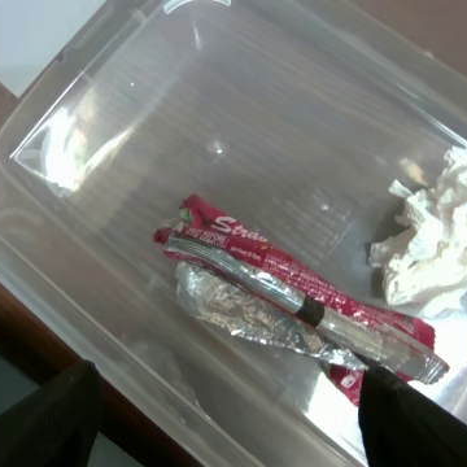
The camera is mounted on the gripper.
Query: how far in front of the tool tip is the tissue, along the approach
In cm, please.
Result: 8.2 cm.
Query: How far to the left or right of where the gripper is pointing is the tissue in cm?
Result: Right: 8.9 cm.
